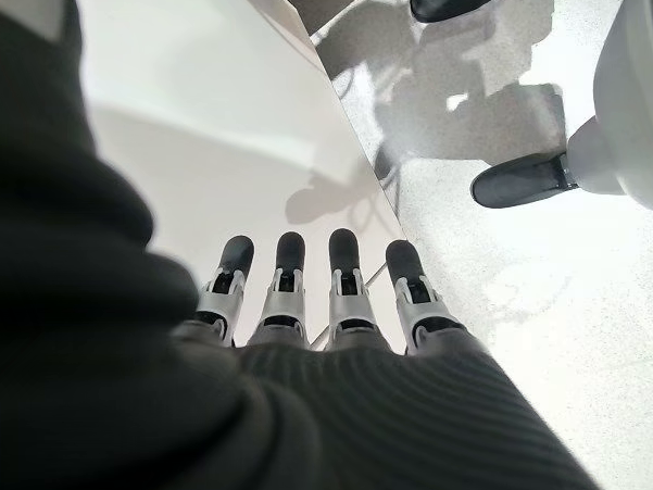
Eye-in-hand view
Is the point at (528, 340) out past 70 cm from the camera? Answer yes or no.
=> No
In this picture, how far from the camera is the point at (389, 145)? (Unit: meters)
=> 0.545 m
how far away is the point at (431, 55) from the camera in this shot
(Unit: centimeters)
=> 50.4 cm
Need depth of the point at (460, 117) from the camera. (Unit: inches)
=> 19.9 in
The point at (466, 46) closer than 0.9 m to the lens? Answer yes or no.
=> Yes
